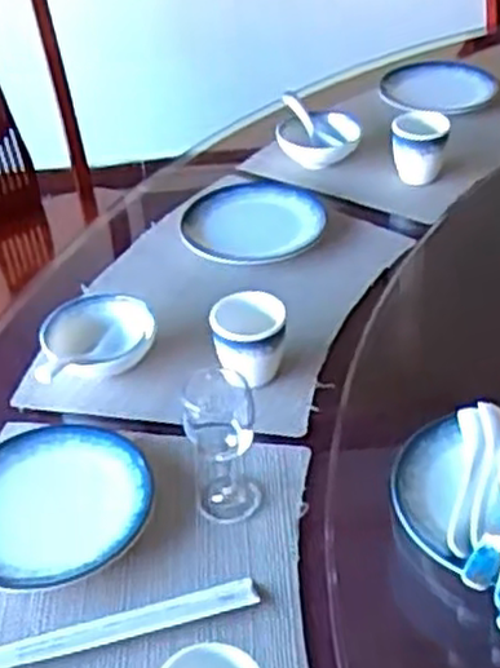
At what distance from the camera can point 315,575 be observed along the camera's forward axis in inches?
28.08

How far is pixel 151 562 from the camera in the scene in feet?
2.40

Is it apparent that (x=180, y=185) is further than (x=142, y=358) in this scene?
Yes

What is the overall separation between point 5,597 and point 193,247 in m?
0.49

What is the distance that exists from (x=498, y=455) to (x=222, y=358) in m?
0.27

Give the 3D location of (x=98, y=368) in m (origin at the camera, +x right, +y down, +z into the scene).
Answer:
(-0.155, 0.036, 0.914)

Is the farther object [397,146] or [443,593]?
[397,146]

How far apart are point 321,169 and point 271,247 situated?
0.21 meters

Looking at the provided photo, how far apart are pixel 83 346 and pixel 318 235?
324mm

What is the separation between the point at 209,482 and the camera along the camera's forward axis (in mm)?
785

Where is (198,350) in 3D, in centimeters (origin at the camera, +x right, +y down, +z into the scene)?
(-5.3, 1.7, 90.9)

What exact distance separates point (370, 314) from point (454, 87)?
23.74 inches

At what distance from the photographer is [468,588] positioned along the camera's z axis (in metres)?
0.66

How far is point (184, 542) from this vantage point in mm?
744

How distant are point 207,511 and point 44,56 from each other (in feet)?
4.63

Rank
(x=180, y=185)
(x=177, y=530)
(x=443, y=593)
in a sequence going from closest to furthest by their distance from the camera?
(x=443, y=593), (x=177, y=530), (x=180, y=185)

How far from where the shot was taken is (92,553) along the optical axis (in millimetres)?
747

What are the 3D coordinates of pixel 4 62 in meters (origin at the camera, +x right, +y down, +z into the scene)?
(-0.543, -0.600, 1.970)

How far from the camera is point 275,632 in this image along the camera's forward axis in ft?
2.21

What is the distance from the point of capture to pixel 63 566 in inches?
28.98

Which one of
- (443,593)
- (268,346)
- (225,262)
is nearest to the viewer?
(443,593)

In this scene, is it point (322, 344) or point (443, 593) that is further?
point (322, 344)

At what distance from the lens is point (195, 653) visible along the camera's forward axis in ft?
1.91
